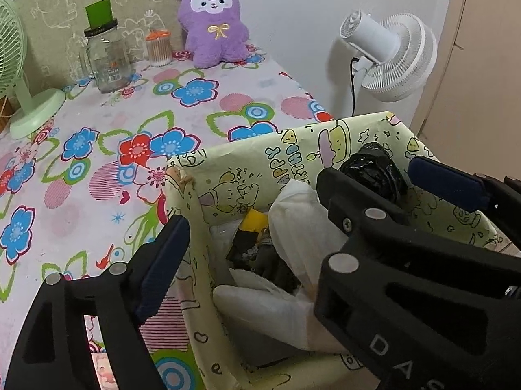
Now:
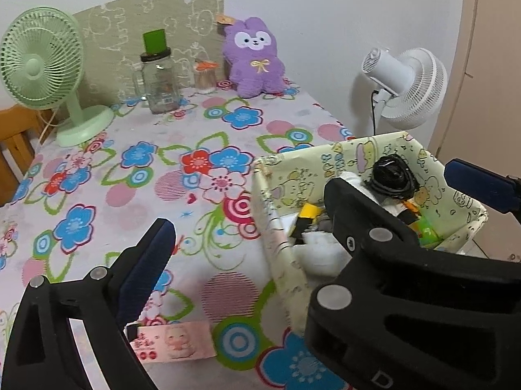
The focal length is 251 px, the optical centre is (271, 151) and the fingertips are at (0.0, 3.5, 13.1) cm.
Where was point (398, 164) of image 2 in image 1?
[375, 164]
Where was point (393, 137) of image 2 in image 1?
[372, 120]
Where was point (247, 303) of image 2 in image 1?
[180, 335]
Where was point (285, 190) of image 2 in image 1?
[219, 195]
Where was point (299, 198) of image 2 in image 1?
[241, 204]
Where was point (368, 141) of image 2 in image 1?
[336, 126]
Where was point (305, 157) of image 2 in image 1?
[240, 153]
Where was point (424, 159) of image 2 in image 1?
[415, 151]
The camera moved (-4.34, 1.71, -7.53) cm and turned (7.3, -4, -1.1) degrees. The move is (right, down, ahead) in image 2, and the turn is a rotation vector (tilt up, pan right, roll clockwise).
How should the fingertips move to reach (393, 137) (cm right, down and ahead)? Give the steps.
Same point in image 1: (372, 120)
Lens distortion: large, but it mostly cancels out here
Without the rotation = (372, 120) rotated by (-7.3, 4, 1.1) degrees = (392, 154)
Disparity in y = 154 - 137 = 17 px
Pixels from centre = 154 - 151 = 3 px
Depth = (focal length · move down - pixels from centre · move ahead) / disparity = (251 · 1.71 - 3 · (-7.53)) / 17 = (429.21 - (-22.59)) / 17 = 451.8 / 17 = 26.6 cm
Right of the camera ≈ 14.1 cm
Down from the camera ≈ -1.7 cm
From the fingertips = (right, down, depth) - fingertips = (14.1, -1.7, 26.6) - (0.0, 3.5, 13.1) = (14.1, -5.2, 13.5) cm
Would the fingertips close on that exact spot? no
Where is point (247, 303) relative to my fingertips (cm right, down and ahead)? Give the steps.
Same point in image 1: (180, 335)
Lens distortion: too large to triangulate
Depth ≈ 21.4 cm
Right of the camera ≈ -2.3 cm
Down from the camera ≈ 15.0 cm
From the fingertips = (right, down, depth) - fingertips = (-2.3, 15.0, 21.4) - (0.0, 3.5, 13.1) = (-2.3, 11.5, 8.3) cm
Would the fingertips close on that exact spot? no
